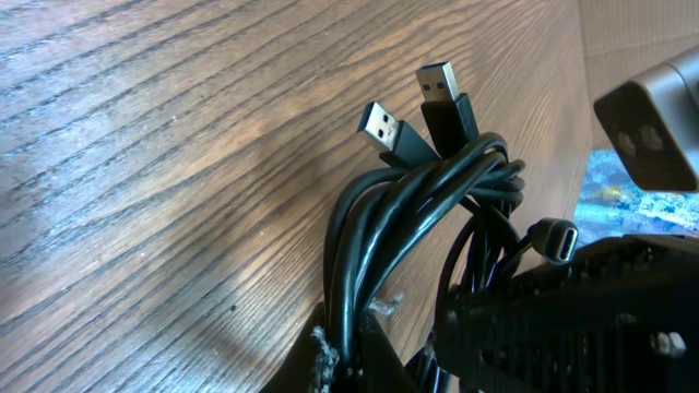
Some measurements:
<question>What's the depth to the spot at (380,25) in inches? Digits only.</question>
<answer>8.4</answer>
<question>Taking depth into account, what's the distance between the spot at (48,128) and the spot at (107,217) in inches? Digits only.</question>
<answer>1.2</answer>
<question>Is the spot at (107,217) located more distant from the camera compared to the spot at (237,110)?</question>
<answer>Nope.</answer>
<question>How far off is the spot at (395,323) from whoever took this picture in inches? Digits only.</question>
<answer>8.8</answer>
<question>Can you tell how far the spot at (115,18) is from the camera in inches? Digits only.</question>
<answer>4.4</answer>
